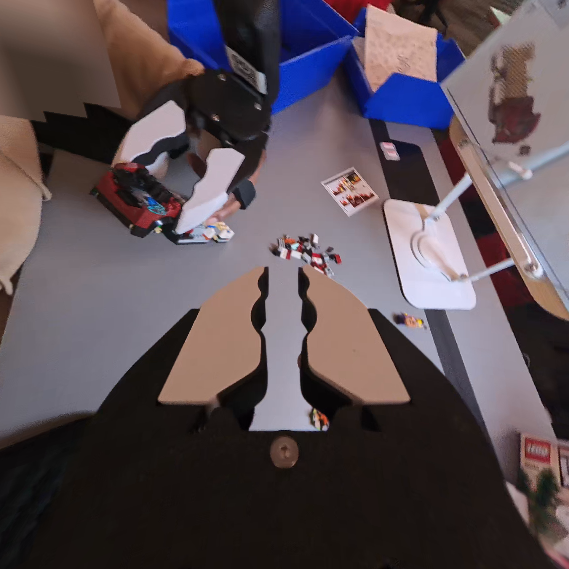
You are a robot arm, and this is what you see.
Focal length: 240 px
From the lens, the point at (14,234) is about 9.7 inches away.
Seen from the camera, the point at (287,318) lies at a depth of 13.4 inches.
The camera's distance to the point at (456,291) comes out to 17.6 inches.
